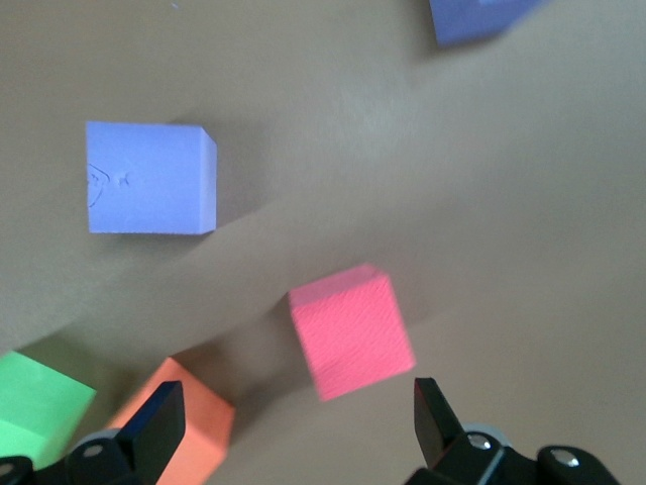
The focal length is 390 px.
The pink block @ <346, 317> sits 7.4 cm from the gripper's fingertips.
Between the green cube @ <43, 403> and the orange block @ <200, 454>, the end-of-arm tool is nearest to the orange block.
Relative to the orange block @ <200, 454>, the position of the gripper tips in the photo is higher.
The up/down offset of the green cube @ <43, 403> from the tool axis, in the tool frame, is 4.8 cm down.
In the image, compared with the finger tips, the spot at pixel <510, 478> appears lower.
